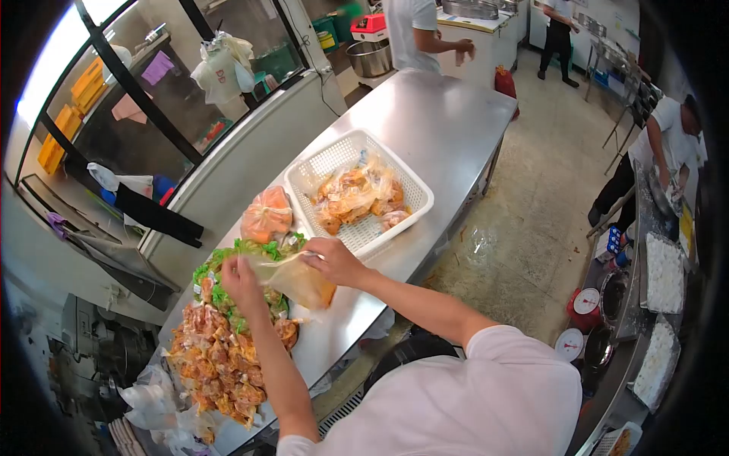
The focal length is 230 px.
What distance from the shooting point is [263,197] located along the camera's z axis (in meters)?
0.841

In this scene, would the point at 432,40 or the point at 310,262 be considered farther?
the point at 432,40

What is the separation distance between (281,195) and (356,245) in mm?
351

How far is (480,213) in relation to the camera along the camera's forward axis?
154.8 cm

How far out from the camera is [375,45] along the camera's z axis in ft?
6.806

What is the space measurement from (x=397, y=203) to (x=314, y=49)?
1249 millimetres

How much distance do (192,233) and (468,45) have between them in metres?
2.076

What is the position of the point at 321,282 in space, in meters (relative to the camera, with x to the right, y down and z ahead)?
(-0.075, 0.132, 0.484)

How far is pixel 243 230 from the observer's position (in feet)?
2.589

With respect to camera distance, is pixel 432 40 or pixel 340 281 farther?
pixel 432 40

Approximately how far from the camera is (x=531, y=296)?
117.8 centimetres

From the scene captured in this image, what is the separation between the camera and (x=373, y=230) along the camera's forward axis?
72.5 centimetres

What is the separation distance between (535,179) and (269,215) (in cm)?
192.9

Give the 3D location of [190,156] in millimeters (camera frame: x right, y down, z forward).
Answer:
(-999, -391, 1109)

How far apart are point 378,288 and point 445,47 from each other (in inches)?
51.86

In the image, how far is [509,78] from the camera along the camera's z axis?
147.6 centimetres

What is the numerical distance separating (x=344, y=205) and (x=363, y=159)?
0.849ft

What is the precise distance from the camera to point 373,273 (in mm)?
407

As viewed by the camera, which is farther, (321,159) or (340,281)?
(321,159)

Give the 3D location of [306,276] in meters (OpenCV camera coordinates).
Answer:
(-0.101, 0.111, 0.451)

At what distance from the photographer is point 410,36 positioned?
0.966 m
